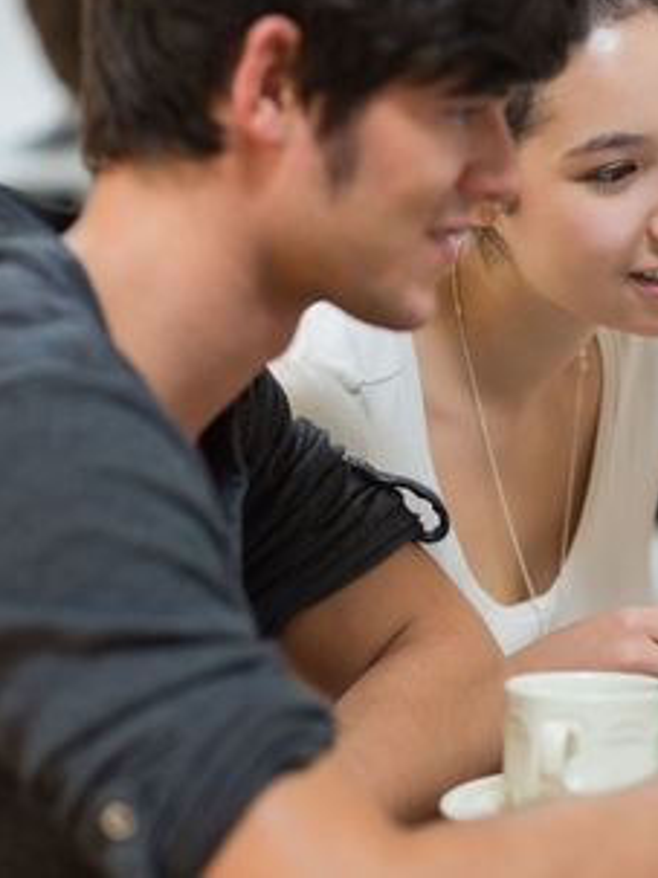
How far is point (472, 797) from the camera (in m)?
2.351
